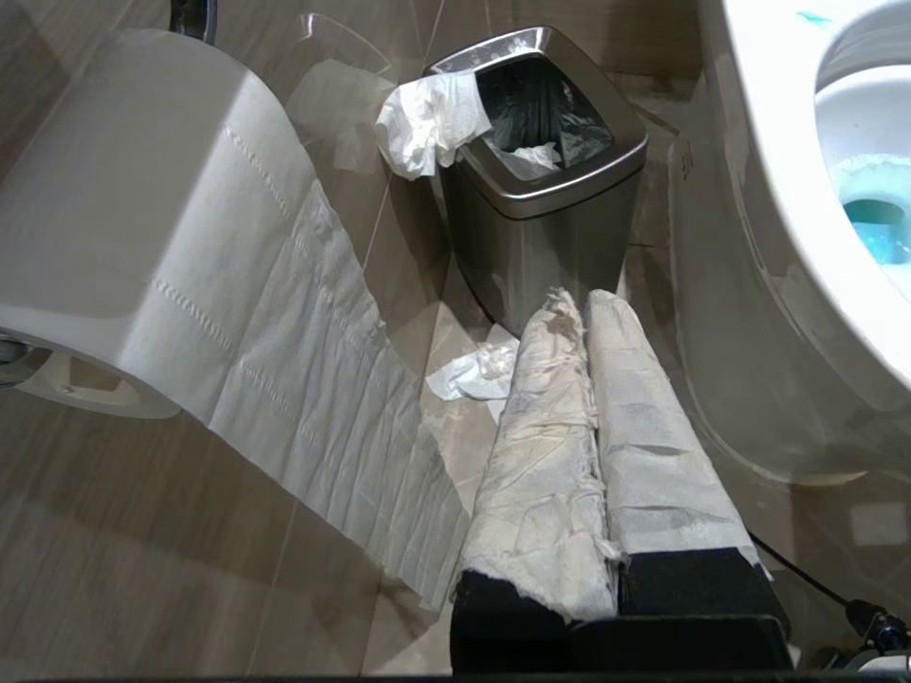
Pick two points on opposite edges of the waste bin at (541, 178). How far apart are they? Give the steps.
Real size ≈ 21.7 cm
Opposite edges: (444, 196), (644, 159)
Size in pixels = sqrt((644 - 444)^2 + (196 - 159)^2) = 203 px
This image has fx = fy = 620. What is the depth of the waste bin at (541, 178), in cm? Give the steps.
Distance from the camera = focal length * real size / size in pixels = 620 * 21.7 / 203 = 66.3 cm
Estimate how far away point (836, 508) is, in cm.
70.7
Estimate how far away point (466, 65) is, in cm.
64.8
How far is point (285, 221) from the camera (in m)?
0.203
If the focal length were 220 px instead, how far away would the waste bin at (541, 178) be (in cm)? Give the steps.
Distance from the camera = focal length * real size / size in pixels = 220 * 21.7 / 203 = 23.5 cm
